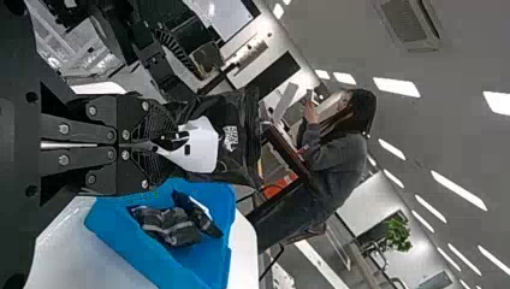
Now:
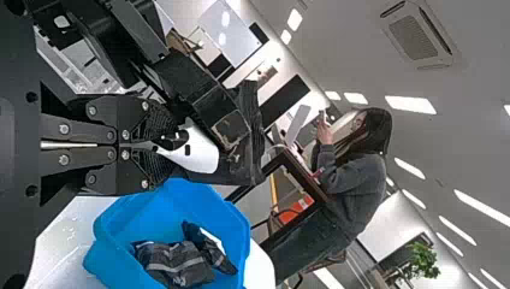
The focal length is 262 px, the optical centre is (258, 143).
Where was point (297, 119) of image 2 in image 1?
[286, 97]
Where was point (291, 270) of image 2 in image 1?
[273, 240]
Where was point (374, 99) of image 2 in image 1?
[362, 80]
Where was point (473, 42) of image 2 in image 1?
[461, 28]
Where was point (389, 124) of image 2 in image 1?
[373, 105]
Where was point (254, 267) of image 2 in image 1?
[238, 234]
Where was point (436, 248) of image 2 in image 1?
[410, 225]
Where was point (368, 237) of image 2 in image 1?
[348, 213]
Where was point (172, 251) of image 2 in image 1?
[164, 215]
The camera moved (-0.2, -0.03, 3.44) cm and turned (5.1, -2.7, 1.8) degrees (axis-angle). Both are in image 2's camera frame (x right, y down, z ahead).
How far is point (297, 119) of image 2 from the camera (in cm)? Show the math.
Match in image 1: (286, 97)
Lens distortion: small
With the camera's turn undone = (286, 97) rotated by (-5.1, 2.7, -1.8) degrees = (297, 119)
Parallax in x = 297 - 297 = 0 px, too small to triangulate
Depth by eye ≈ 153.6 cm
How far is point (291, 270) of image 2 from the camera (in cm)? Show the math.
Match in image 1: (273, 240)
Lens distortion: small
With the camera's turn undone = (273, 240) rotated by (-5.1, 2.7, -1.8) degrees = (290, 267)
Parallax in y = 267 - 270 = -3 px, too small to triangulate
Depth by eye ≈ 136.6 cm
